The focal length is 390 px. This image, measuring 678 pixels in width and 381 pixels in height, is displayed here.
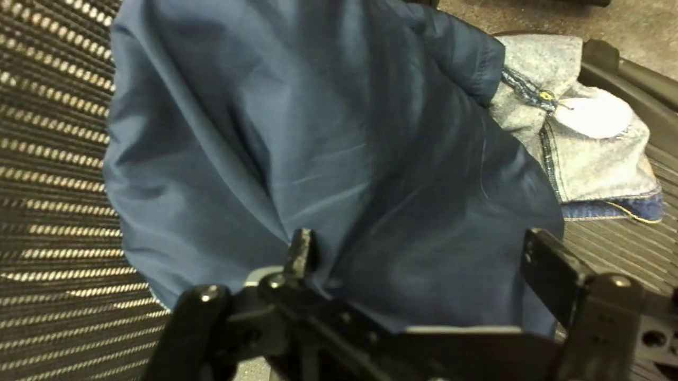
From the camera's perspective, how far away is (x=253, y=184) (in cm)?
14.9

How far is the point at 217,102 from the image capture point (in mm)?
144

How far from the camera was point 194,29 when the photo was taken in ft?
0.433

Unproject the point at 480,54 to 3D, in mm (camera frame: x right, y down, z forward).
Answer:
(84, -82, 232)

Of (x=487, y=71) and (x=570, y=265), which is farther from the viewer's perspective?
(x=487, y=71)

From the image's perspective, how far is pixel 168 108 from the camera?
142 mm

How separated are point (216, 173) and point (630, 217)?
0.451m

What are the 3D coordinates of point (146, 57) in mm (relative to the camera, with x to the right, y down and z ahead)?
(-64, -45, 130)

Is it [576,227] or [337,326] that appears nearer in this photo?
[337,326]

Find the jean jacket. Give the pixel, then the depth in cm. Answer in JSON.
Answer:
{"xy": [329, 133], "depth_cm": 14.3}

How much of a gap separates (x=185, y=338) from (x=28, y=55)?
0.353 ft

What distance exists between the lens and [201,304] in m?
0.103

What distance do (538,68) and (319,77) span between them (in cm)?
20.1

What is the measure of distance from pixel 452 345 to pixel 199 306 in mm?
64

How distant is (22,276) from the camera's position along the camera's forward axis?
0.506 feet

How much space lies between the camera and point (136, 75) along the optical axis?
0.132 meters

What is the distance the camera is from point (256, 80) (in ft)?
0.460

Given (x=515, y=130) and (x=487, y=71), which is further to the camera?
(x=515, y=130)
